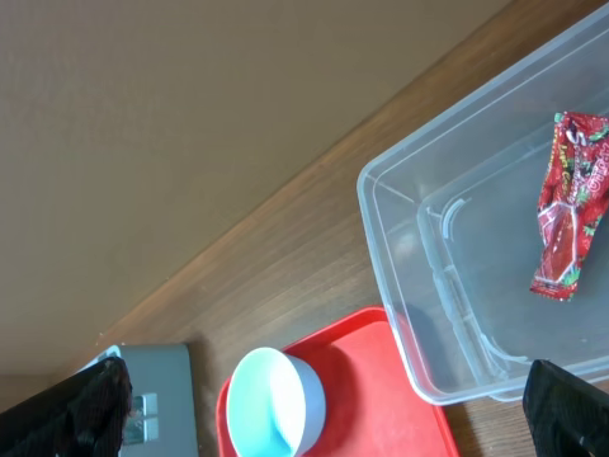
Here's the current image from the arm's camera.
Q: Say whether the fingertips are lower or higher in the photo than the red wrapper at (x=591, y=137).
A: lower
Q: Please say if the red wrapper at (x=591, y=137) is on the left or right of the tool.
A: right
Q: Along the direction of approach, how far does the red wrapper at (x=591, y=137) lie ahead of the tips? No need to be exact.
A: approx. 23 cm
